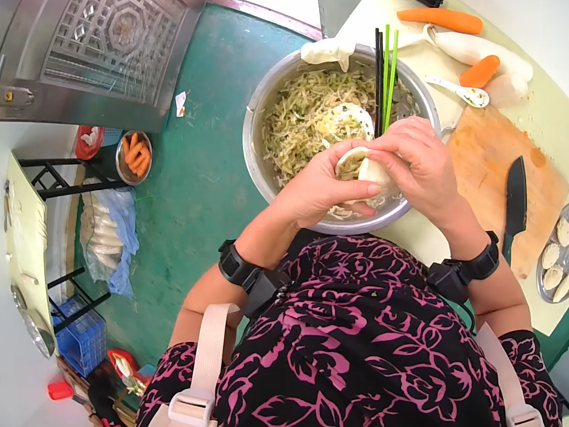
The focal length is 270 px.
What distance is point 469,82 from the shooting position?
0.395 metres

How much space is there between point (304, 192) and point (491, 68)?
1.383ft

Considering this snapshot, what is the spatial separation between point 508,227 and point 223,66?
4.581ft

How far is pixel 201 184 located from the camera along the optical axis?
1.332m

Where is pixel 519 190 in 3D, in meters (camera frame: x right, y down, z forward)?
(0.509, -0.047, 0.411)

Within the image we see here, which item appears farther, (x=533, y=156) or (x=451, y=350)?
(x=533, y=156)

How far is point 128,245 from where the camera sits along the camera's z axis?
1.440 meters

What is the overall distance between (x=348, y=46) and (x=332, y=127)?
0.480ft

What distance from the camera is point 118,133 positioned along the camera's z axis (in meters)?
1.337

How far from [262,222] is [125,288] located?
5.699 ft

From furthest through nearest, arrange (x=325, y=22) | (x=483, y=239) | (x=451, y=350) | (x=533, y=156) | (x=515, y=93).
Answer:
(x=325, y=22) > (x=533, y=156) > (x=515, y=93) > (x=483, y=239) > (x=451, y=350)

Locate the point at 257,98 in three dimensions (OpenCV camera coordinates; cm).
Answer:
(-5.0, -19.1, 41.5)

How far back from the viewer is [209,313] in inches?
10.06

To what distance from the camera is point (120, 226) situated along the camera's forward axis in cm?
135.8

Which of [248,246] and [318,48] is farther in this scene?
[318,48]

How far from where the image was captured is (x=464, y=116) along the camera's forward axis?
0.417 meters

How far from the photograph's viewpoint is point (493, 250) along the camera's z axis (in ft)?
0.785

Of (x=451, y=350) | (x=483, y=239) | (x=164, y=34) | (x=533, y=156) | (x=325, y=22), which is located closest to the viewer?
(x=451, y=350)

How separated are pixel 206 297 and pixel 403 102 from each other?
45.4cm

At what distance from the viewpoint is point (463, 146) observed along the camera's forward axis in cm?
43.1

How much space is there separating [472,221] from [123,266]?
1.813 metres

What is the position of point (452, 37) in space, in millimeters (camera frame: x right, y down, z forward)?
(308, -341, 348)

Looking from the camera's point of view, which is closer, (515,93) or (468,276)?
(468,276)
